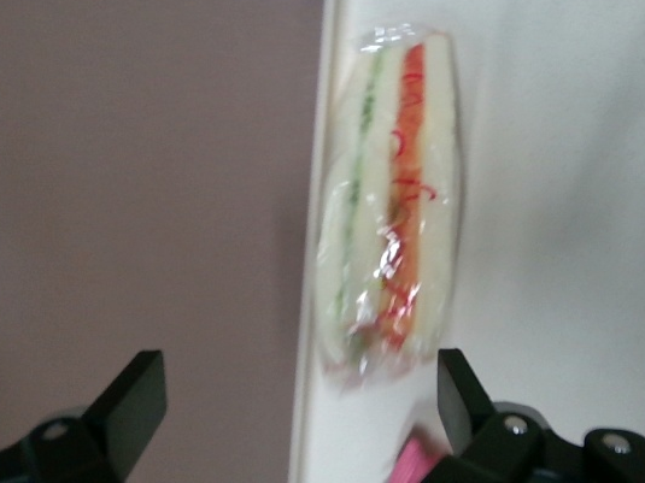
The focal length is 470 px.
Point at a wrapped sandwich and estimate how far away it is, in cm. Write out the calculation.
Position in the image: (388, 212)
Edge pixels: (324, 203), (457, 215)
Size in pixels = √((457 - 324)² + (215 - 203)²) = 134 px
True size ≈ 7.0 cm
Distance from the camera = focal length × true size / size in pixels = 470 × 7.0 / 134 = 24.6 cm
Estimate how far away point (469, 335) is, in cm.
25.9
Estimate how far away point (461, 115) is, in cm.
23.1
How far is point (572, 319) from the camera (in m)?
0.24
